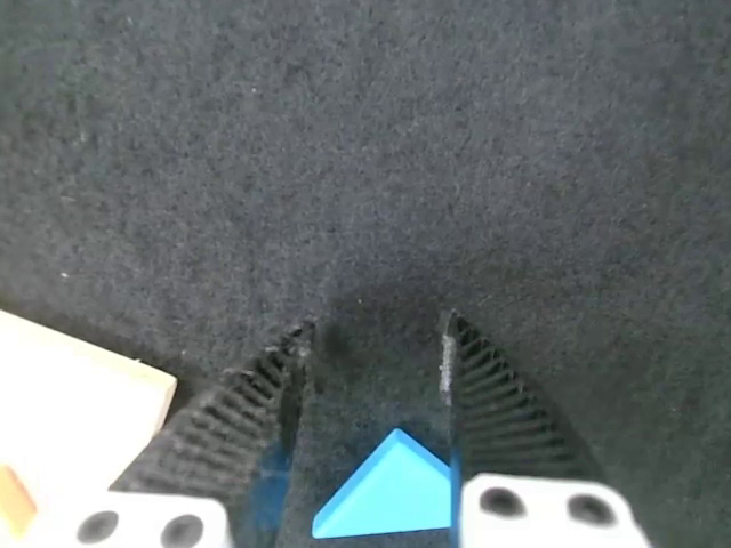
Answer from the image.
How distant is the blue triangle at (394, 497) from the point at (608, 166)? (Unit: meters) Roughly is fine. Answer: 0.09
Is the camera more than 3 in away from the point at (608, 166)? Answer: yes
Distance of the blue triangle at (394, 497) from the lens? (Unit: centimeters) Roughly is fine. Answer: 13
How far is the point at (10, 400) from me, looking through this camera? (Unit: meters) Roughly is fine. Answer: 0.13
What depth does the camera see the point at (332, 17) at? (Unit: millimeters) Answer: 111
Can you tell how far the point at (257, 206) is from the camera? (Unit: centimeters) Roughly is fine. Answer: 12
